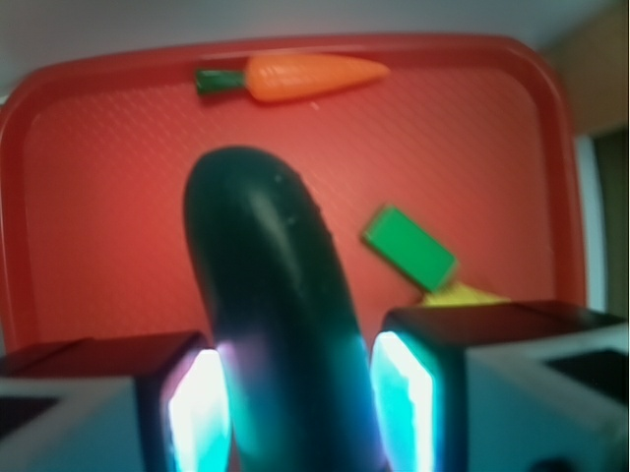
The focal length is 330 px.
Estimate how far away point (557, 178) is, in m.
0.22
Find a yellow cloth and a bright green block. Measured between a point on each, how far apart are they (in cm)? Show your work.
Yellow cloth: pixel (456, 294), depth ≈ 20.8 cm
Bright green block: pixel (401, 241), depth ≈ 20.8 cm
Difference across the image ≈ 5.0 cm
Depth difference = 20.8 - 20.8 = 0.0 cm
Total distance = √(difference across the image² + depth difference²) = √(5.0² + 0.0²) = 5.0 cm
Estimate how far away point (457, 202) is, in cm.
22.2
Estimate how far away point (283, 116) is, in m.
0.21
